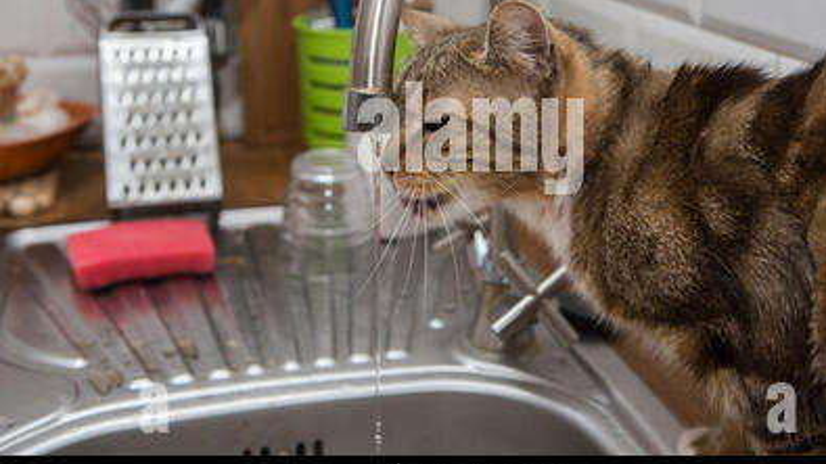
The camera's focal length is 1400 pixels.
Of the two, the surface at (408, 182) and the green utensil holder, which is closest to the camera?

the surface at (408, 182)

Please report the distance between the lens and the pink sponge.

1.3 metres

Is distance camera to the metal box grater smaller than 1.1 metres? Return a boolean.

false

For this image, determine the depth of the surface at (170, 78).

1.4 metres

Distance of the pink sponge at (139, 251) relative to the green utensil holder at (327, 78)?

0.3 metres

